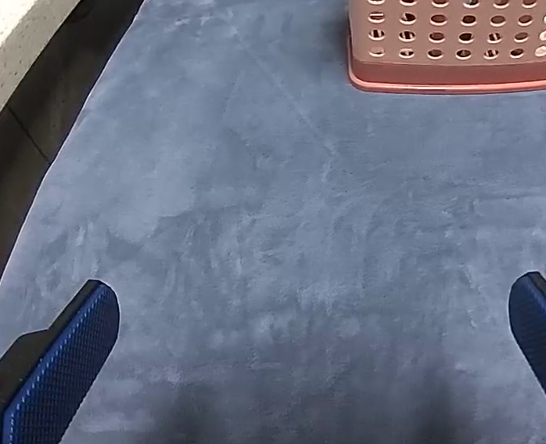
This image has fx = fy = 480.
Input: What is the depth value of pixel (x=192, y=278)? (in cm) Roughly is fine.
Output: 27 centimetres
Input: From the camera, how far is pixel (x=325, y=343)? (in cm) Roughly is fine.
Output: 24 centimetres
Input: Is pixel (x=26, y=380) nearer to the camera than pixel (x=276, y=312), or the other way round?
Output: pixel (x=26, y=380)
